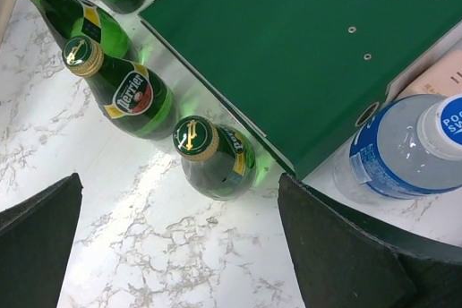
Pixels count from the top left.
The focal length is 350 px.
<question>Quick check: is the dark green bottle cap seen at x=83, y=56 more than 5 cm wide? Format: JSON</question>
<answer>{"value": false}</answer>
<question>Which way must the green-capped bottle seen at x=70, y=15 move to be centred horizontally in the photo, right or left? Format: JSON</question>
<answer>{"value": "right"}</answer>
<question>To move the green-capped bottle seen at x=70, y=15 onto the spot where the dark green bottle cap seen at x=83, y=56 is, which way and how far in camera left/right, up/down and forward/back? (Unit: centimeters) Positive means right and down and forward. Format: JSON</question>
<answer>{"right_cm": 3.4, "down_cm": 5.6, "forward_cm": -7.6}</answer>
